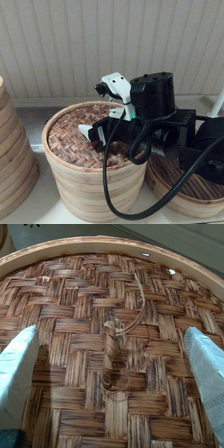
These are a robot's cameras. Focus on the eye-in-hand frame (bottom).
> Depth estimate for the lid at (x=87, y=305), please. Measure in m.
about 0.168 metres
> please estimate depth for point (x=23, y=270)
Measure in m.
about 0.188 metres
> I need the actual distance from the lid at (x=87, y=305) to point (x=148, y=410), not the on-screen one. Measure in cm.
about 9.3 centimetres
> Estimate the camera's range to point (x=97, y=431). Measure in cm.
about 11.6 centimetres
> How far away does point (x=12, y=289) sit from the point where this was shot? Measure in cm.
about 17.3 centimetres
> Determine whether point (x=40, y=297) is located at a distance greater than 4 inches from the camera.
yes
